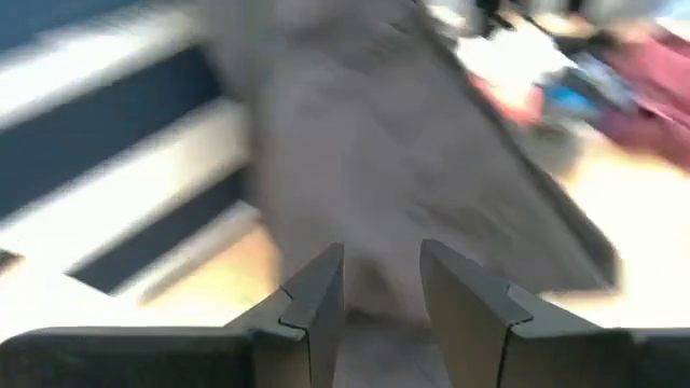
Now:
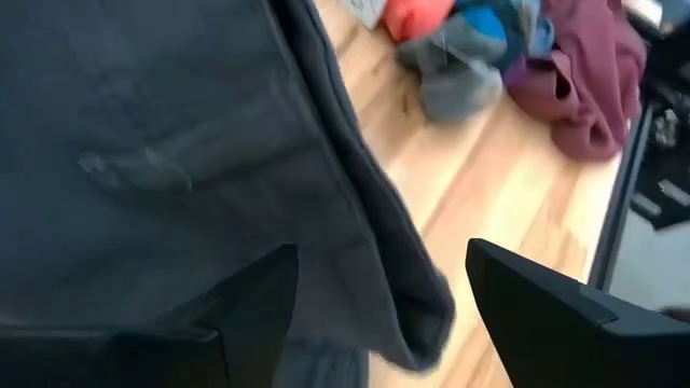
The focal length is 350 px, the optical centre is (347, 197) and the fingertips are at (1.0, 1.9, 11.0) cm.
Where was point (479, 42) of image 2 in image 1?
[568, 113]
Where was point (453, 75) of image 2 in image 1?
[549, 141]
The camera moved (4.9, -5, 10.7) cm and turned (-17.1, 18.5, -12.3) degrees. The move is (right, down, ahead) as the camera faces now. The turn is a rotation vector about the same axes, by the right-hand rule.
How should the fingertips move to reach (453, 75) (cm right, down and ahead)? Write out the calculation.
In image 1: (549, 141)
Lens distortion: too large to triangulate
Depth by eye ≈ 29.6 cm
Right of the camera = (x - centre x) * depth / focal length = (453 - 347) * 29.6 / 350 = 9.0 cm
Down from the camera = (y - centre y) * depth / focal length = (75 - 197) * 29.6 / 350 = -10.3 cm
Offset = (right, down, depth) - fingertips = (9.0, -10.3, 29.6) - (1.0, 1.9, 11.0) = (8.0, -12.2, 18.6) cm
Would the fingertips close on that exact spot? no
